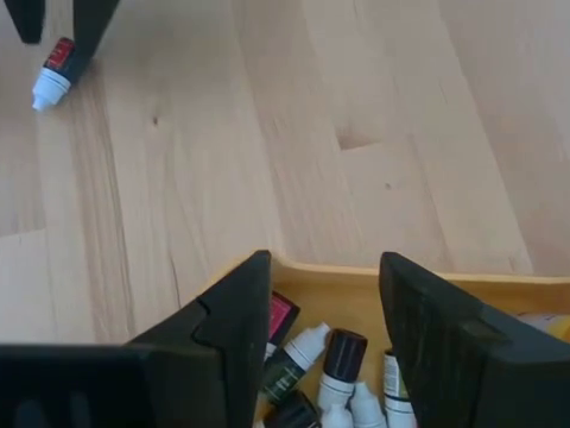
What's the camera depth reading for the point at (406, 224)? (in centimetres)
22 centimetres.
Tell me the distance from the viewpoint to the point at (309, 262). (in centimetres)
22 centimetres.
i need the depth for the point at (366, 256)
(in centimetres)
22 centimetres.
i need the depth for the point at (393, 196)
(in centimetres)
23 centimetres.
